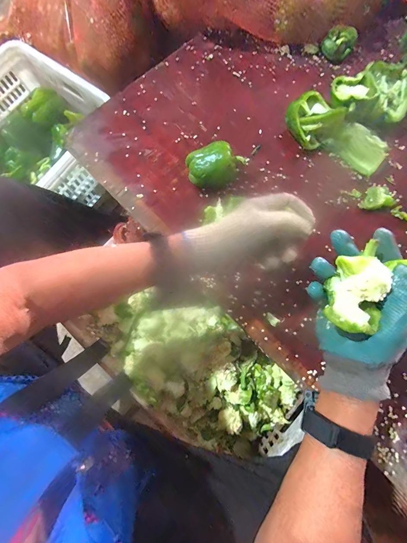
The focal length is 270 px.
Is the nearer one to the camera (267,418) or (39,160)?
(267,418)

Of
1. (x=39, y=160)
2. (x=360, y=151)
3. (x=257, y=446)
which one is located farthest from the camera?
(x=39, y=160)

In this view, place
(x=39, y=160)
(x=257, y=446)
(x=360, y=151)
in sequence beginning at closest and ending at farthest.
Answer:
(x=360, y=151)
(x=257, y=446)
(x=39, y=160)

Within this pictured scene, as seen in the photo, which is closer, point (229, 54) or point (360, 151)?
point (360, 151)

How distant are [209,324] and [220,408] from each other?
0.513ft

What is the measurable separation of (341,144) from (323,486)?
512 mm

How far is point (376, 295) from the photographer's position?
0.823ft

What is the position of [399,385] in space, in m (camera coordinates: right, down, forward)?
(0.297, 0.173, 0.404)

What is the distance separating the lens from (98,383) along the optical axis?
43.3cm

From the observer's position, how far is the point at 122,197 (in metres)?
0.479

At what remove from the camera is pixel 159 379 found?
48.6 centimetres

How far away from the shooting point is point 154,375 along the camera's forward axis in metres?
0.483

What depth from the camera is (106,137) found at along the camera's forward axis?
50.8cm

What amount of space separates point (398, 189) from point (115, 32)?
681 mm

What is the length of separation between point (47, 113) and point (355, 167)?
2.615ft

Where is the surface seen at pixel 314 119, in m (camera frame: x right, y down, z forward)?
(0.192, -0.263, 0.460)

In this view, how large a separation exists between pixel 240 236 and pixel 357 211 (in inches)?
11.37

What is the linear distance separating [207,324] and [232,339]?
5.8 centimetres

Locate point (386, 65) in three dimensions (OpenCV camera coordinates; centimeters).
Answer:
(34.3, -38.6, 49.9)

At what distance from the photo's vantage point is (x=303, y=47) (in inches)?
21.54

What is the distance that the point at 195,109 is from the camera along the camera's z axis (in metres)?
0.524

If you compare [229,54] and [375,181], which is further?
[229,54]

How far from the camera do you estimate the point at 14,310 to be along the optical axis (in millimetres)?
258
